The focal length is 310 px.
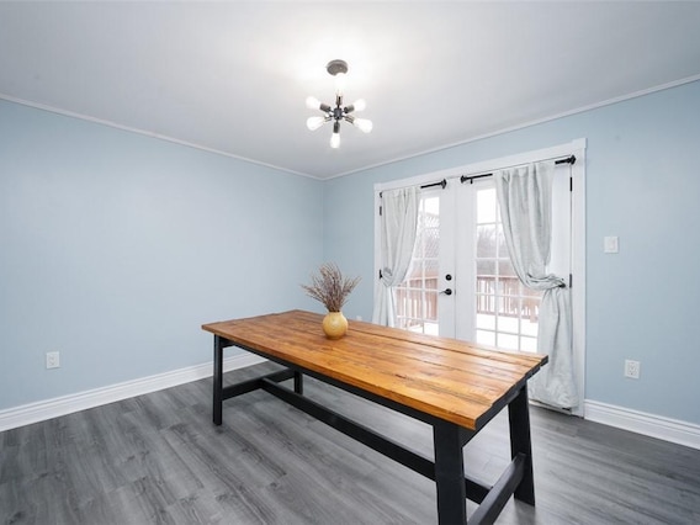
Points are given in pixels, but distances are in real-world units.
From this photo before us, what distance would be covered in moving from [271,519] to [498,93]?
117 inches

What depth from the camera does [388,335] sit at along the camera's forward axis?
201 cm

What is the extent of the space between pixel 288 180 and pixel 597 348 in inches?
144

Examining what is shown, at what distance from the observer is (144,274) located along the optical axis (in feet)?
9.39

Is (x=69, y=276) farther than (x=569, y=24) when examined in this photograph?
Yes

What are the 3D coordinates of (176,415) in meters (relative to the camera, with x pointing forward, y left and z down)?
(2.43, 1.40, 1.23)

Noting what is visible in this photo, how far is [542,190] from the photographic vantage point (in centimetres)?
272

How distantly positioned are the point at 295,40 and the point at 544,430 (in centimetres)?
304

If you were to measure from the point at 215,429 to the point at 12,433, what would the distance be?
1.43 metres

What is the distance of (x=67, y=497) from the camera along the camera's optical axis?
156 cm

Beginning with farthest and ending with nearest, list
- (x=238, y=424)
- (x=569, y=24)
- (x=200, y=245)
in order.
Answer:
(x=200, y=245) → (x=238, y=424) → (x=569, y=24)

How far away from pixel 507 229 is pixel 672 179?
41.1 inches

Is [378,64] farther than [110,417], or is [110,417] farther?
[110,417]

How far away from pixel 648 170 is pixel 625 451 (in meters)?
1.91

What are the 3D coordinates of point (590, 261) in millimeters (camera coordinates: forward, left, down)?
(2564, -1868, -4)

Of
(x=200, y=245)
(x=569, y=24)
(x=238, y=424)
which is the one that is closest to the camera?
(x=569, y=24)

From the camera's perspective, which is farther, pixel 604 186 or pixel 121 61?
pixel 604 186

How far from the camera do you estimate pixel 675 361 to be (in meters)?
2.26

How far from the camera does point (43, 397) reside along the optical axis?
2.31 meters

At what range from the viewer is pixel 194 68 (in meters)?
1.93

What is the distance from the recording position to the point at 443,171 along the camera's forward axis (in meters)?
3.36

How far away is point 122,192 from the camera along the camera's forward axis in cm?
272

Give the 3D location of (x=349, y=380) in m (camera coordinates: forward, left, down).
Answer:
(1.32, 0.01, 0.50)
